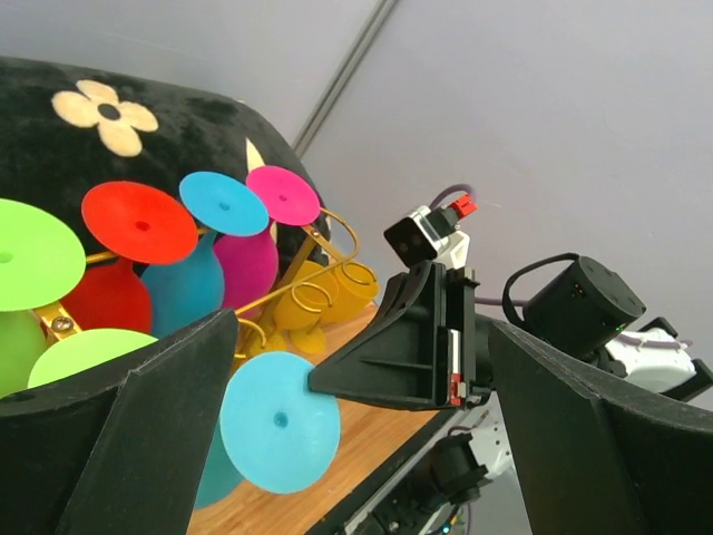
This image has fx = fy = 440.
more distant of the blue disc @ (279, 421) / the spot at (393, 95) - the spot at (393, 95)
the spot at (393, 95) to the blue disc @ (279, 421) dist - 85.1 cm
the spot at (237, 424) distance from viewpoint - 21.6 cm
